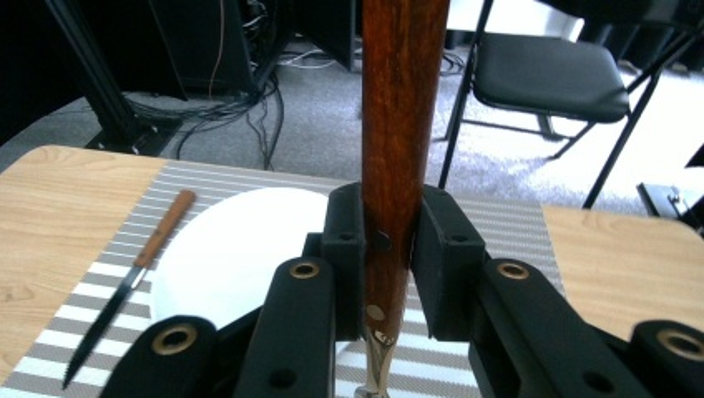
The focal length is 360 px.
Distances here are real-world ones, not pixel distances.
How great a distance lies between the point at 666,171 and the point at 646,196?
7.99 inches

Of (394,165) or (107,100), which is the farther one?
(107,100)

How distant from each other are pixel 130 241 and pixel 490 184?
114.6cm

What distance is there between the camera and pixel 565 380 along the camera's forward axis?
47 mm

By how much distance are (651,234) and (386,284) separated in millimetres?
415

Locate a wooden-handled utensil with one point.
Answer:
[399, 125]

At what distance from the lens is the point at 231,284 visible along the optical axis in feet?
1.090

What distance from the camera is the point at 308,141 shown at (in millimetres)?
1456

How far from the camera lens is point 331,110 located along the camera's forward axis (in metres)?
1.603

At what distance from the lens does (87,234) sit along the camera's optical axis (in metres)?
0.378

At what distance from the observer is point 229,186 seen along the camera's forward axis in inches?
16.74

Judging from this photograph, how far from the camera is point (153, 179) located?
0.432 meters

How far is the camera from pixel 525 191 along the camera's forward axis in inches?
48.88

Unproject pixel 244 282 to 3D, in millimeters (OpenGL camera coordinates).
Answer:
(-99, -78, -334)

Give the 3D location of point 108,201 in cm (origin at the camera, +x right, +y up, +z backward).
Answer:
(-27.7, -0.3, -40.9)

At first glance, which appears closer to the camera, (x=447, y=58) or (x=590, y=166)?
(x=590, y=166)

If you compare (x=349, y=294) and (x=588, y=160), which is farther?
(x=588, y=160)

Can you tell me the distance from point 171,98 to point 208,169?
1378 mm
